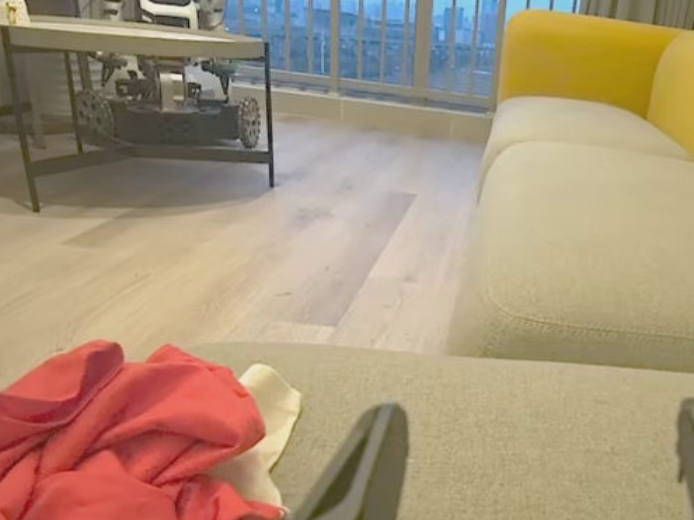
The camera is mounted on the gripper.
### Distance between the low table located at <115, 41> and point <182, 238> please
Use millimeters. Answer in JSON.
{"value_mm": 534}

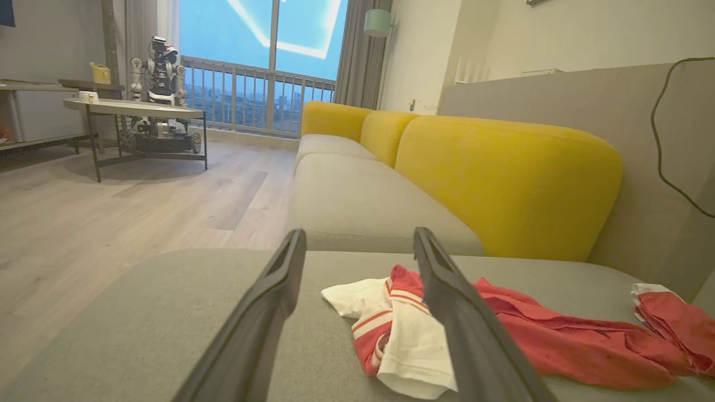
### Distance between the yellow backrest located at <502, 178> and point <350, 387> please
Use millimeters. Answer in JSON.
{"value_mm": 758}

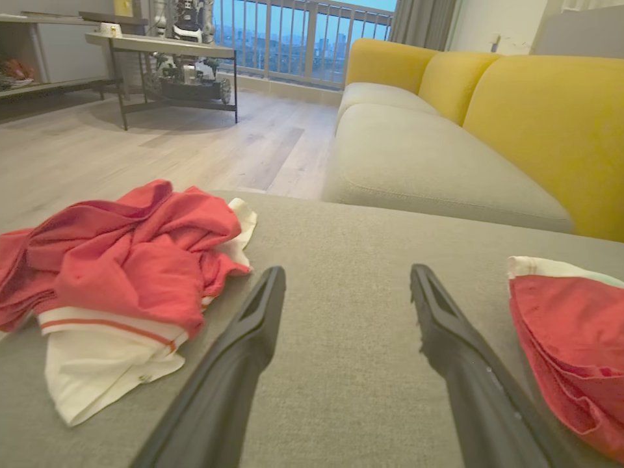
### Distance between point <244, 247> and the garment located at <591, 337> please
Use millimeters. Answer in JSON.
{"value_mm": 319}

